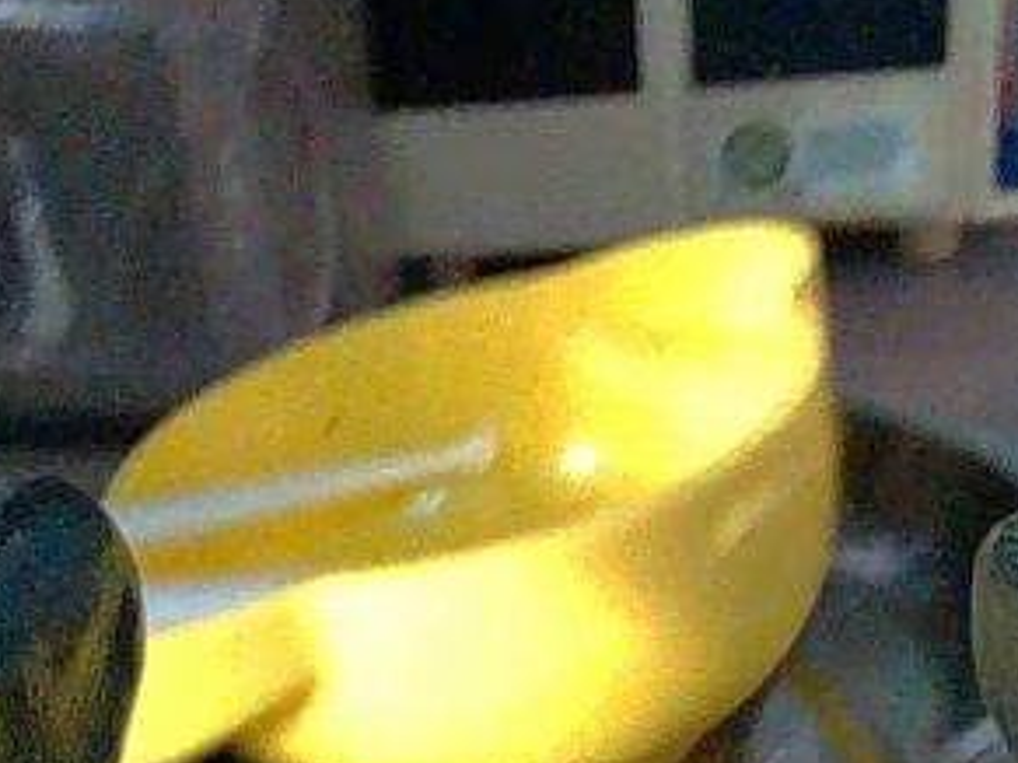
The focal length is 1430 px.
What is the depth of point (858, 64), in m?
0.402
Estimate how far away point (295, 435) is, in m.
0.261
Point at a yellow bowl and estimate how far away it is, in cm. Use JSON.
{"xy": [502, 642], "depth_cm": 17.3}
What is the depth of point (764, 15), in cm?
39.8
